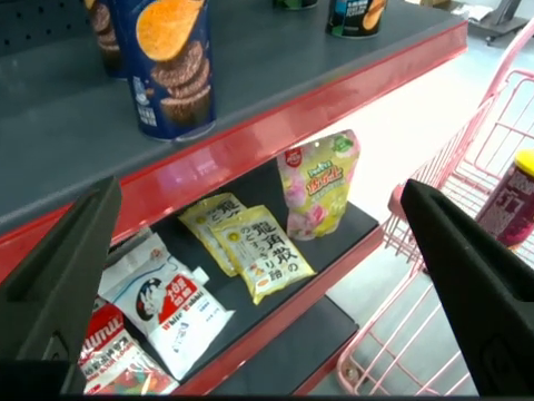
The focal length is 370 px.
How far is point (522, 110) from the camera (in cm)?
210.6
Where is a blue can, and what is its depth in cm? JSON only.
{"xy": [164, 23], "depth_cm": 23.4}
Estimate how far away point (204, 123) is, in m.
0.29
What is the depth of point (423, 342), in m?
1.10
